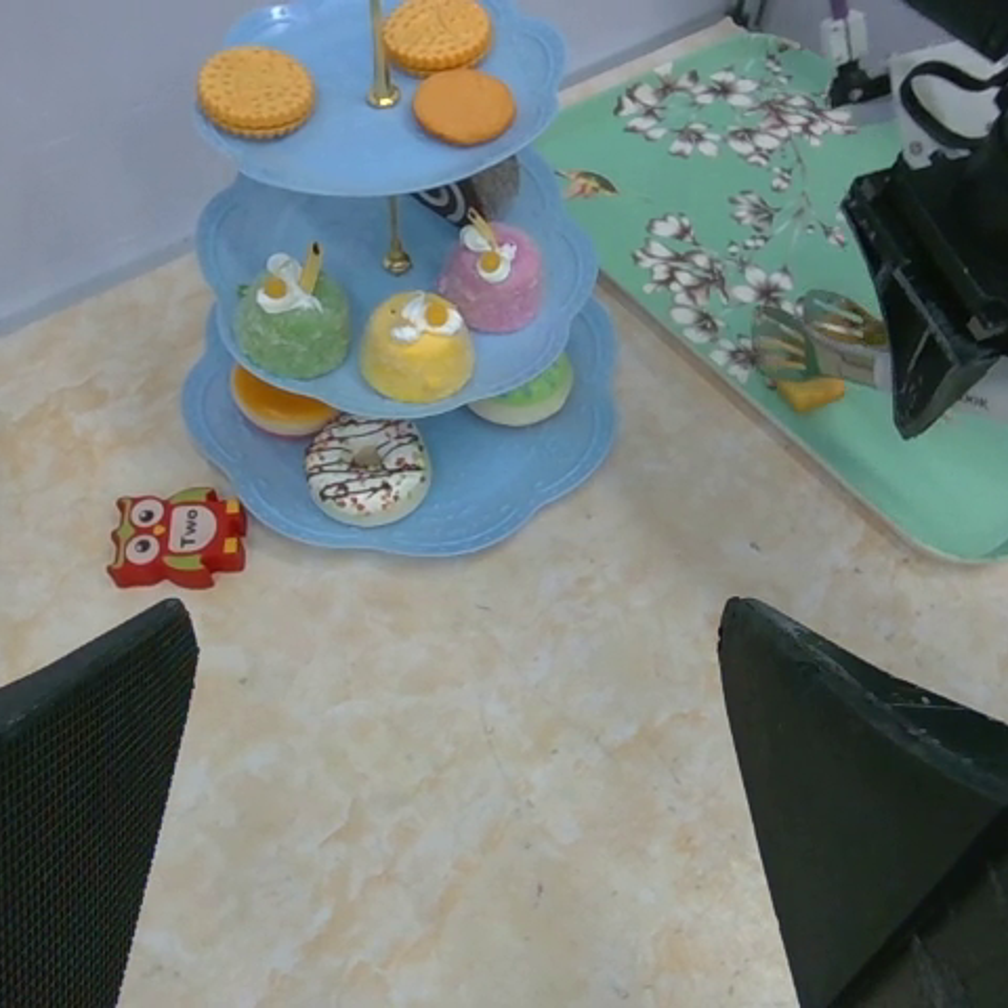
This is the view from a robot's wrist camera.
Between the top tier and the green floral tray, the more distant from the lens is the green floral tray.
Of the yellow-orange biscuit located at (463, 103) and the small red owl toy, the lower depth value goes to the yellow-orange biscuit.
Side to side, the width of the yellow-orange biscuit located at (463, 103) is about 4 centimeters.
